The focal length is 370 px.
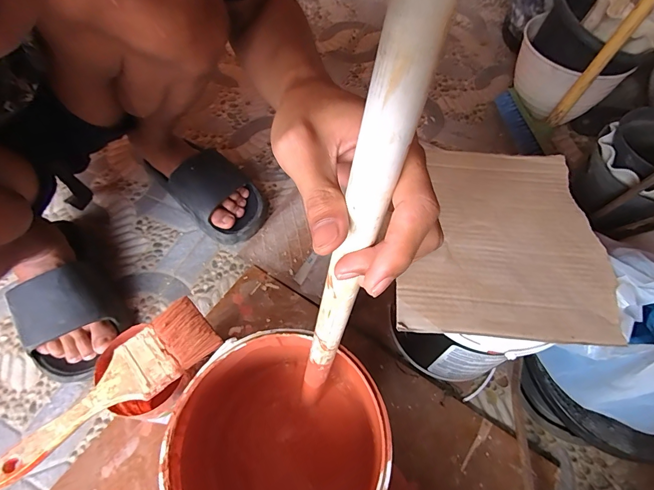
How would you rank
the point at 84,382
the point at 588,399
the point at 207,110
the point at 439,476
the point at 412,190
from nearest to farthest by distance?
the point at 412,190
the point at 588,399
the point at 439,476
the point at 84,382
the point at 207,110

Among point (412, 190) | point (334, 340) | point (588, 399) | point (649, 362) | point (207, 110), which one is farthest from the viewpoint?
point (207, 110)

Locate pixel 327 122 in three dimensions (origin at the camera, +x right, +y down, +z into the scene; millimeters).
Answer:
(1, -62, 183)

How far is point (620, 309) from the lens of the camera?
0.33 metres

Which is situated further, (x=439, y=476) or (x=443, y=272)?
(x=439, y=476)

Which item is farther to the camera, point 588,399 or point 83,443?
point 83,443

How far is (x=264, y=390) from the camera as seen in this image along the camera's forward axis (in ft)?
1.39

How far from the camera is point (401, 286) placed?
1.151ft

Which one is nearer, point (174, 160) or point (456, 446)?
point (456, 446)

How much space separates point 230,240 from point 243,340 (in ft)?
0.91

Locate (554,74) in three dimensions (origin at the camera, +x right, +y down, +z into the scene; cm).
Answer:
(40.7, -30.4, 62.4)

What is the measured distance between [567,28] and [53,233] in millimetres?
844

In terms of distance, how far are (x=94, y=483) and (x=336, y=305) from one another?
0.42 m

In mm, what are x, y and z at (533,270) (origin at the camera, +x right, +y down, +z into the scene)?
(210, 25, 357)

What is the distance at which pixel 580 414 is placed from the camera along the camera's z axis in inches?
17.34

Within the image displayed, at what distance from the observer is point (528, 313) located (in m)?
0.33

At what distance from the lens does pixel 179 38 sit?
25.9cm

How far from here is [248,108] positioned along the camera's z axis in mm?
766

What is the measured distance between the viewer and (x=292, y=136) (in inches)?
6.97

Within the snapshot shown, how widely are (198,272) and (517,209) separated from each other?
460 mm

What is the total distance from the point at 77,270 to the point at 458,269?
0.50 meters

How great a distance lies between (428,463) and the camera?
17.58 inches

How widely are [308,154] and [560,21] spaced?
67.0 centimetres
